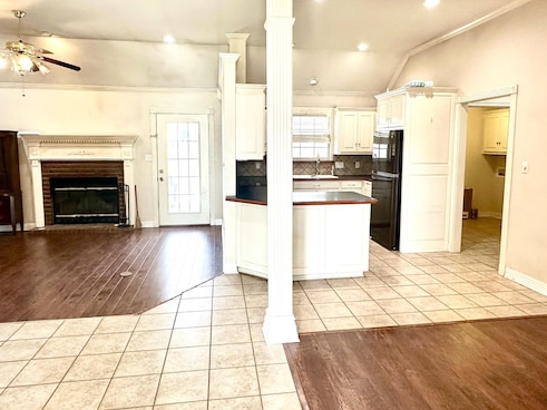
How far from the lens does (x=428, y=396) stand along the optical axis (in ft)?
7.05

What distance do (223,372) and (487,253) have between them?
408 cm

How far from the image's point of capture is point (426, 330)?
2.86 m

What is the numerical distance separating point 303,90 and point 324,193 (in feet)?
9.11

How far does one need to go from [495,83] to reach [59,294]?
5264 millimetres

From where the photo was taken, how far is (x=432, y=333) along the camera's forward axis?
9.21ft

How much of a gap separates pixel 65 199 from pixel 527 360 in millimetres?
6892

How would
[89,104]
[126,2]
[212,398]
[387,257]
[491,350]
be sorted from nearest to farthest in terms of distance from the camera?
[212,398], [491,350], [126,2], [387,257], [89,104]

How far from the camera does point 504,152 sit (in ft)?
20.9

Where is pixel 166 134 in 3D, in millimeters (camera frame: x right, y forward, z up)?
(-1962, 6324, 1316)

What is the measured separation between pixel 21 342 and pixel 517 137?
4.96 m

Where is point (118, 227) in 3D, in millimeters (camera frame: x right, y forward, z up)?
(-2793, 6351, -392)

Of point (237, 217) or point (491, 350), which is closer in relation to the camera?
point (491, 350)

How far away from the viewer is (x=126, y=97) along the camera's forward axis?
6.11 meters

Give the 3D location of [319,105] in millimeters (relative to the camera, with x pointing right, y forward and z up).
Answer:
(863, 6410, 1894)

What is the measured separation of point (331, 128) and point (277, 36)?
417cm

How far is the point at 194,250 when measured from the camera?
16.7ft

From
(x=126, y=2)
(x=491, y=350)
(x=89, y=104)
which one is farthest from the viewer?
(x=89, y=104)

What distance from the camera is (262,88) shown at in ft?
12.9

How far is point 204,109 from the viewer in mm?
6290

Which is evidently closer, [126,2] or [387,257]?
[126,2]

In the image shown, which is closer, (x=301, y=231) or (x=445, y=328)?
(x=445, y=328)

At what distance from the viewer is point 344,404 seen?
6.84ft
